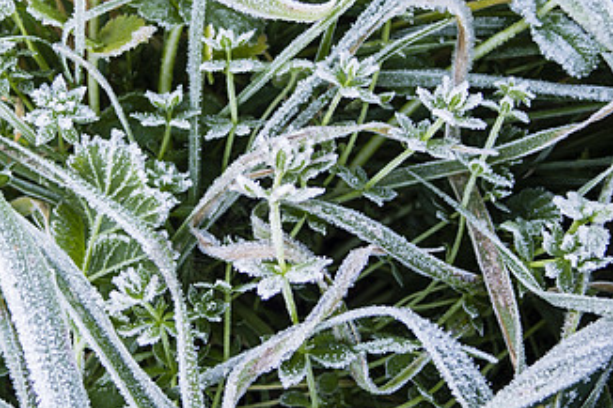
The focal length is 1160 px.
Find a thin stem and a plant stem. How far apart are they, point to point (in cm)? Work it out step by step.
Thin stem: pixel (196, 79), depth ~ 32.6 cm
Plant stem: pixel (170, 59), depth ~ 34.5 cm
Gap in the image plane ~ 1.2 cm
Depth gap = 34.5 - 32.6 = 1.9 cm
Distance = sqrt(gap in the image plane**2 + depth gap**2) = sqrt(1.2**2 + 1.9**2) = 2.2 cm
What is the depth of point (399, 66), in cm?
35.3
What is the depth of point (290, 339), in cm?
29.4
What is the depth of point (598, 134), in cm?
36.7
